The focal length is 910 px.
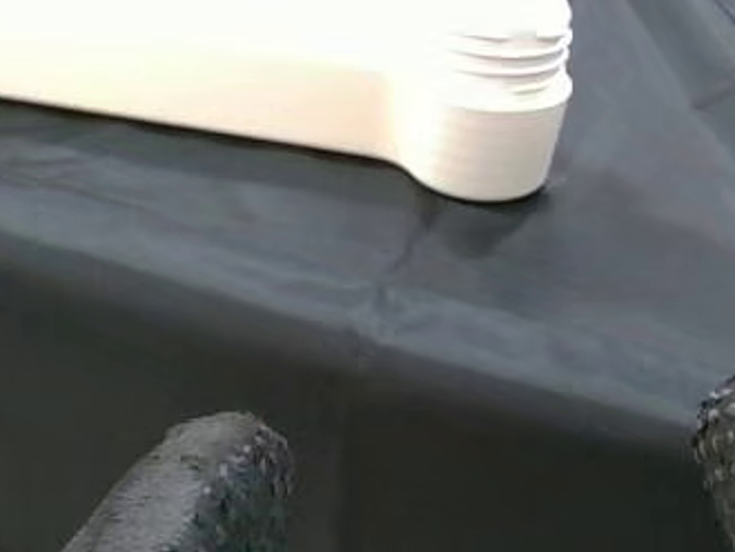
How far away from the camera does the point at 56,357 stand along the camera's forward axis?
1.010 feet

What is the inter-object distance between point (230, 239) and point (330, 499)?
0.089 m

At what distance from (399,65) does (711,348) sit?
0.133m

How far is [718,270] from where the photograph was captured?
28.7 cm

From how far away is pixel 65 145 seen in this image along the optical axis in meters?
0.341

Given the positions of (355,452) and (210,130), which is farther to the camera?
(210,130)

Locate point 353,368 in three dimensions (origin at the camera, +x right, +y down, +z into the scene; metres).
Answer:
(-0.004, 0.027, 0.262)

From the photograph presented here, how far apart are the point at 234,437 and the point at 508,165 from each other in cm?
22.4

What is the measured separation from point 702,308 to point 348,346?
0.357 ft

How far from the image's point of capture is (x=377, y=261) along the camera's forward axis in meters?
0.287

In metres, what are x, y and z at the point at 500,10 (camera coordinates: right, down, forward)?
(0.039, -0.078, 0.273)

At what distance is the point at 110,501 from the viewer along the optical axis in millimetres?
79

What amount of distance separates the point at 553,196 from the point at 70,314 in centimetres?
16.7

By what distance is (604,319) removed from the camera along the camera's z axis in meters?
0.265

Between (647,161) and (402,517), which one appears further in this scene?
(647,161)

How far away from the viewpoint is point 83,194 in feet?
1.033

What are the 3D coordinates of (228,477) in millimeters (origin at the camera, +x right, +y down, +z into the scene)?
(-13, 18, 82)

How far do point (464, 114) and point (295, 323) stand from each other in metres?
0.085

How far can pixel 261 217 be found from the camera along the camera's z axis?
0.306 meters

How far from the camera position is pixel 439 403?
0.254 meters
